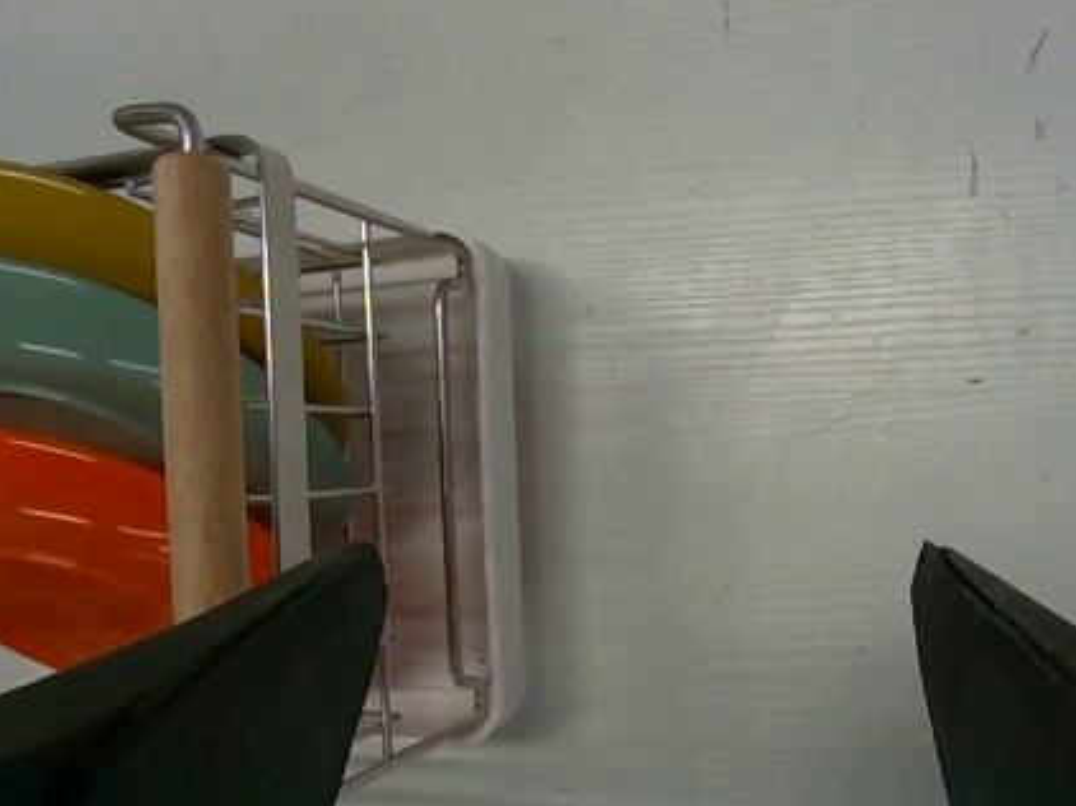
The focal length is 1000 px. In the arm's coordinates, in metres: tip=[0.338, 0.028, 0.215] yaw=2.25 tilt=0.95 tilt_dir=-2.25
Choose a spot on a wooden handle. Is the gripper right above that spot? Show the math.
Wooden handle: pixel (205, 409)
Where the gripper would land: (838, 523)
Error right in the image: about -0.103 m
Error up in the image: about 0.027 m
Image right, in the arm's axes = (cos(yaw), sin(yaw)) = (cos(2.25), sin(2.25)) = (-0.628, 0.778)
Image up, in the arm's axes = (-sin(yaw), cos(yaw)) = (-0.778, -0.628)
Move = error right * image right + error up * image up = -0.103 * (-0.628, 0.778) + 0.027 * (-0.778, -0.628) = (0.044, -0.097) m
Target = tip + move = (0.338, 0.028) + (0.044, -0.097) = (0.382, -0.069) m
Distance to move = sqrt(0.044^2 + (-0.097)^2) = 0.107 m
Lined up (within 0.02 m)? 0.107 >= 0.02, so no
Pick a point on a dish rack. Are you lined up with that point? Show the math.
Dish rack: pixel (401, 299)
Where the gripper would land: (838, 523)
Error right in the image: about -0.156 m
Error up in the image: about 0.080 m
Image right, in the arm's axes = (cos(yaw), sin(yaw)) = (cos(2.25), sin(2.25)) = (-0.628, 0.778)
Image up, in the arm's axes = (-sin(yaw), cos(yaw)) = (-0.778, -0.628)
Move = error right * image right + error up * image up = -0.156 * (-0.628, 0.778) + 0.080 * (-0.778, -0.628) = (0.036, -0.172) m
Target = tip + move = (0.338, 0.028) + (0.036, -0.172) = (0.374, -0.144) m
Distance to move = sqrt(0.036^2 + (-0.172)^2) = 0.176 m
Lined up (within 0.02 m)? 0.176 >= 0.02, so no
